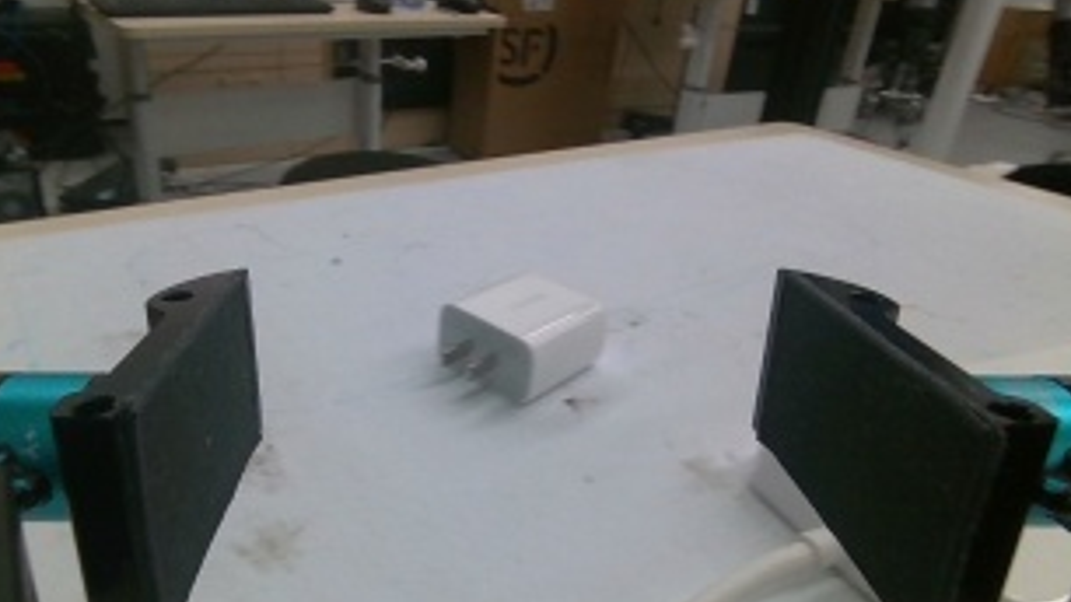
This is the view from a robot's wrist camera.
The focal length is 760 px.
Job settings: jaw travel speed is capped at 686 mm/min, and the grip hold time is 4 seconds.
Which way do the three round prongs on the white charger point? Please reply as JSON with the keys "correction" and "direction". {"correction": "The charger shows two flat prongs, not three round ones", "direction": "toward the lower left of the photo"}
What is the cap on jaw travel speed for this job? 686 mm/min
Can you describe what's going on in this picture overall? A gripper with two dark jaws is open over a pale tabletop, with a small white plug-in charger sitting between them. A white cord and part of another white object show near the right jaw. Behind the table is a cluttered room with another desk and a large cardboard box.
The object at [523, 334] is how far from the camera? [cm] 27.3 cm
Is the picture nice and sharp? No, it looks rather soft and blurry throughout.
